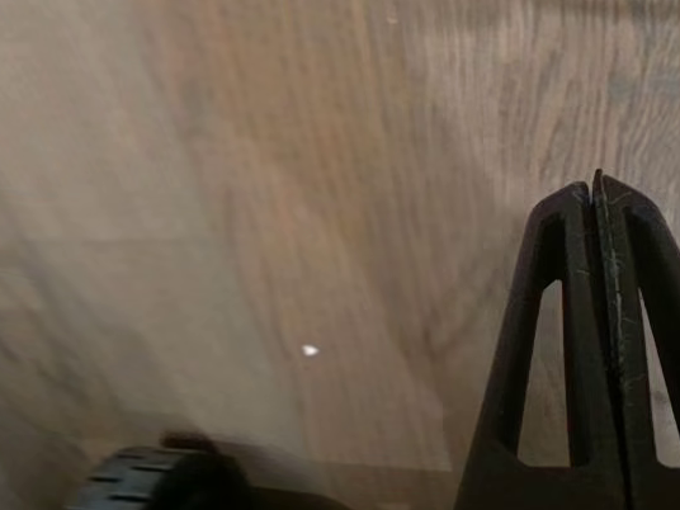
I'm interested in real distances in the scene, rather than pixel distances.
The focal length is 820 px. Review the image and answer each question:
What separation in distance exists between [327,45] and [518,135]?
0.096 metres

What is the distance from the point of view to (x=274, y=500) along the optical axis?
60.6 cm

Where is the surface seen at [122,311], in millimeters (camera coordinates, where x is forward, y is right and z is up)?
(535, -130, -33)

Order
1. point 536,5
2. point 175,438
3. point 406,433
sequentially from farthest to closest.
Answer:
point 175,438 > point 406,433 > point 536,5

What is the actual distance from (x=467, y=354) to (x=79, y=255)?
0.234 meters

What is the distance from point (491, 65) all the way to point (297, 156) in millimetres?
114

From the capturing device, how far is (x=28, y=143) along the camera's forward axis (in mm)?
476

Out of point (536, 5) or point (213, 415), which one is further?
point (213, 415)

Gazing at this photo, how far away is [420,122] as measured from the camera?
38.6 cm

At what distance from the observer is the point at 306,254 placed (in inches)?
18.07

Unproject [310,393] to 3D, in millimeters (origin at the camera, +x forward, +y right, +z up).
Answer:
(526, -19, -85)

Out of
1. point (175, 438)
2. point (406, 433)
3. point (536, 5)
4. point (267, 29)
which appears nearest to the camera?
point (536, 5)

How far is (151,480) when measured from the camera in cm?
53.2

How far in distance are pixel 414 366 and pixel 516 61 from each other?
0.203m

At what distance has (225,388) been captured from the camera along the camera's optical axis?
54.9cm

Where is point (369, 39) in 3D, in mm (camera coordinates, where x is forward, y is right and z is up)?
(370, 13, 98)

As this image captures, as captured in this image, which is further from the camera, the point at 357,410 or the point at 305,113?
the point at 357,410

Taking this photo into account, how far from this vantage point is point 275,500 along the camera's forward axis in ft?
1.989

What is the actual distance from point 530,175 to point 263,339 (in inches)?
8.09

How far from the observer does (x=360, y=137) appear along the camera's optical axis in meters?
0.403

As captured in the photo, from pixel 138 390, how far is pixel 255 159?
218mm

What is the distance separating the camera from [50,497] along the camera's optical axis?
0.695 meters

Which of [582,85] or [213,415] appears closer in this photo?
[582,85]
